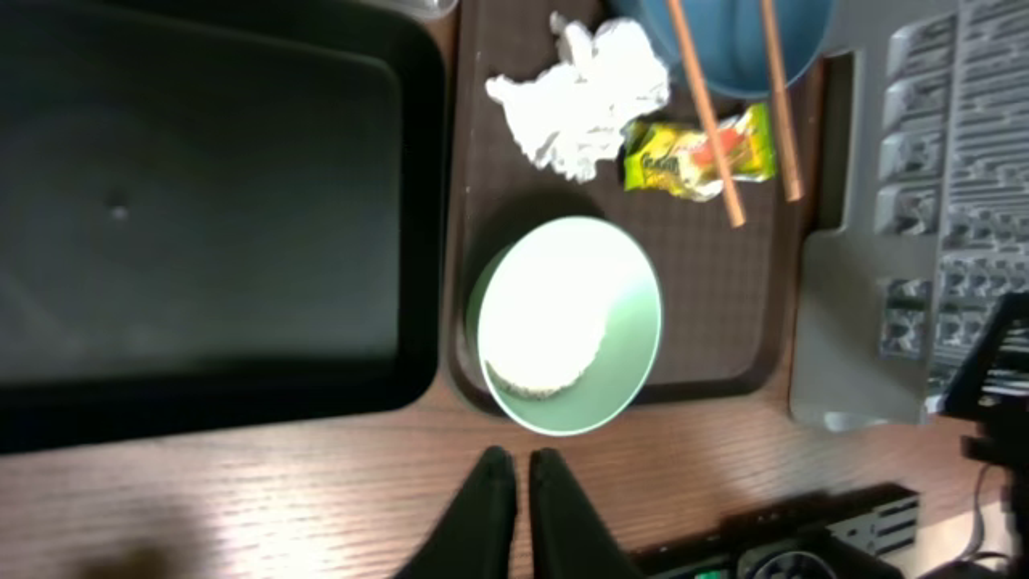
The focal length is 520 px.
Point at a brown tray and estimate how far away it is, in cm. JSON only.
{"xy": [727, 267], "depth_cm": 40.4}
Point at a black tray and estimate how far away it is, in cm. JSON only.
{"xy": [222, 127], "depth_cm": 23.6}
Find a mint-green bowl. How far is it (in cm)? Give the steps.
Location: (584, 240)
Edges: (527, 233), (612, 419)
Apparent size = √((612 − 527)² + (419 − 233)²) = 205 px
True size ≈ 12.0 cm
Depth = focal length × true size / apparent size = 520 × 12.0 / 205 = 30.4 cm
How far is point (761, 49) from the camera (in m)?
0.386
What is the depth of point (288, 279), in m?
0.255
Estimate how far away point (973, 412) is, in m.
0.301
